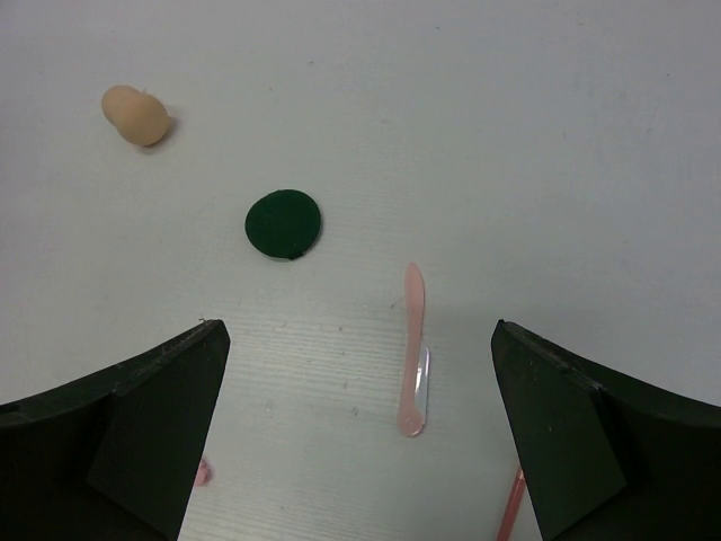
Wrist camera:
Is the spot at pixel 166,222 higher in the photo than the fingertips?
Yes
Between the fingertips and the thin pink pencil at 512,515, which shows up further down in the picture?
The thin pink pencil at 512,515
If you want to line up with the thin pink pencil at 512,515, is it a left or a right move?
Right
